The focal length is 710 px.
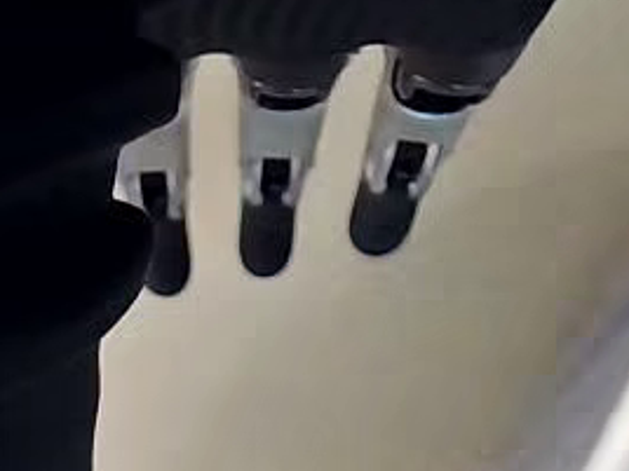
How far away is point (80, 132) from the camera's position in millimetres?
57

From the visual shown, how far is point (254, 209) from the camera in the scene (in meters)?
0.166

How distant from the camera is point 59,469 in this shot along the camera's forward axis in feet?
0.213

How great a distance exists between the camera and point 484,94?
125 mm

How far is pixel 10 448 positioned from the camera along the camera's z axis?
0.060m

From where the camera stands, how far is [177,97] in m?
0.068

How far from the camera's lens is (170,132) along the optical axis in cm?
14.4

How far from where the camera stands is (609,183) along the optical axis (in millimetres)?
207

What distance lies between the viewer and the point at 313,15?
3.11 inches
